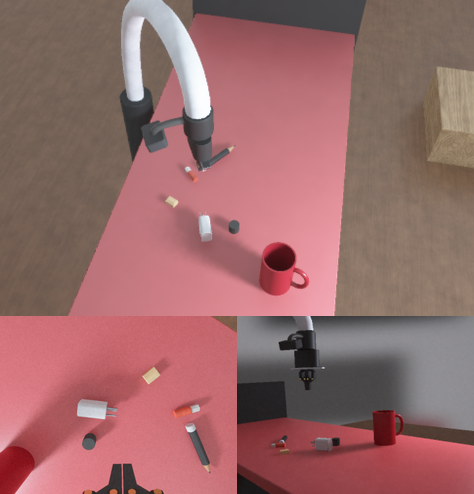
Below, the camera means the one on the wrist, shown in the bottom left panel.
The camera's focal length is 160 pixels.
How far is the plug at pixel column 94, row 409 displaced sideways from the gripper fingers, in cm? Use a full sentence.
I need to move sideways to line up with the plug at pixel column 94, row 409, and the move is 4 cm left.
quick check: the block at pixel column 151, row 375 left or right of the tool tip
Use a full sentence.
To bring the tool in line with the block at pixel column 151, row 375, nudge it right.
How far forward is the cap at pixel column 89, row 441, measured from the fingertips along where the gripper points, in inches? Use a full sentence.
Ignoring sideways offset, the cap at pixel column 89, row 441 is ahead of the fingertips along the tool axis by 6 in.
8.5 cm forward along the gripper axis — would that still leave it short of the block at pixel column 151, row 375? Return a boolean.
True
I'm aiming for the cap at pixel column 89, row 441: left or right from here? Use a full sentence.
To reach the cap at pixel column 89, row 441, the hand has to go left.
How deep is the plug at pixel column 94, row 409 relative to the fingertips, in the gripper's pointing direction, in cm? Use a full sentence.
The forward distance from the fingertips along the gripper's pointing direction to the plug at pixel column 94, row 409 is 15 cm.
